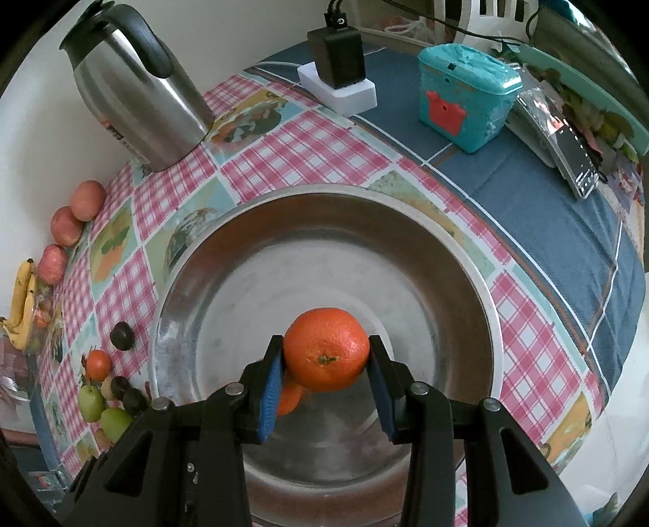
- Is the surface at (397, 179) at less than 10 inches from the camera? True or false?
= True.
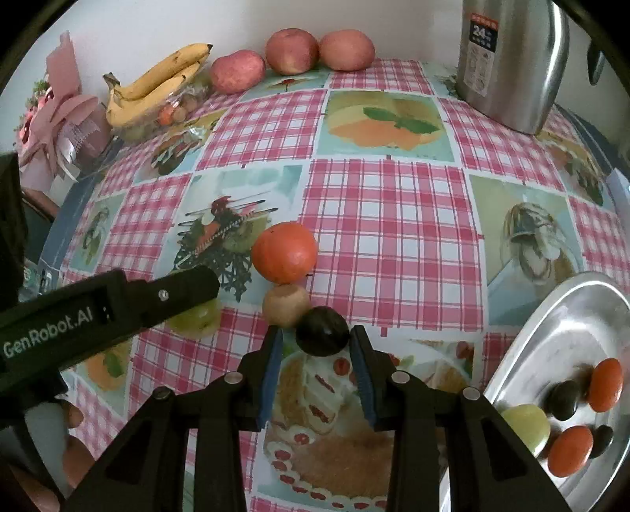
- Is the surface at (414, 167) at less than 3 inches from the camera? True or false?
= False.
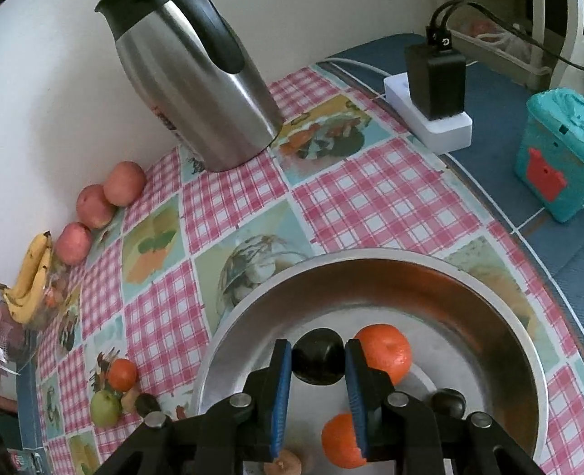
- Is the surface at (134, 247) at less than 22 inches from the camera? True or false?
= True.
